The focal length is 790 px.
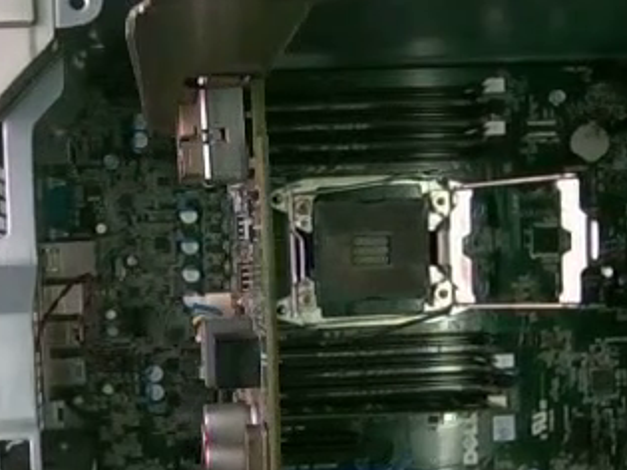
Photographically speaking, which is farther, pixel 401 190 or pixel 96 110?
pixel 401 190

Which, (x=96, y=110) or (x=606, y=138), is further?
(x=606, y=138)

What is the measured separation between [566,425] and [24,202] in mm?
306

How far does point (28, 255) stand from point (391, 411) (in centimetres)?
22.2

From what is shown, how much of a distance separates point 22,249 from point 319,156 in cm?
18.9

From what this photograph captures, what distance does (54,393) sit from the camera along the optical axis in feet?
1.17

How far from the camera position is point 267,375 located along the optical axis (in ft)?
0.41

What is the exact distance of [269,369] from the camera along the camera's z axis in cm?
12.5

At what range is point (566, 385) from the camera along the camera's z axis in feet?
1.40

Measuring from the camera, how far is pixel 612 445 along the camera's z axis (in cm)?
42.9

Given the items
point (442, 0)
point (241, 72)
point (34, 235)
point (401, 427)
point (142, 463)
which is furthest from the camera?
point (401, 427)

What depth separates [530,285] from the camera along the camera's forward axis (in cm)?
42.3

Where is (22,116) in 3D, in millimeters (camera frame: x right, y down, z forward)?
(-95, -39, 250)

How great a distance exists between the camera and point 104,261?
0.38 metres

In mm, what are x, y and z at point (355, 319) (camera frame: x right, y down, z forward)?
(21, 43, 404)

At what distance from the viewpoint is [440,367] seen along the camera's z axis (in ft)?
1.35

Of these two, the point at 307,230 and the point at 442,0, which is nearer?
the point at 442,0

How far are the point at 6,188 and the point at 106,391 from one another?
0.15 meters

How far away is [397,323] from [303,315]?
48mm

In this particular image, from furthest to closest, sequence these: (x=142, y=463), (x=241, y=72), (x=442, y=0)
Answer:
(x=142, y=463), (x=442, y=0), (x=241, y=72)

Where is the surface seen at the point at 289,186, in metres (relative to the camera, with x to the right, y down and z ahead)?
(-0.013, -0.024, 0.401)

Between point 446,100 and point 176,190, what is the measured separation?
14.2 cm

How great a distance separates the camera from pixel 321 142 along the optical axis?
40.5 cm
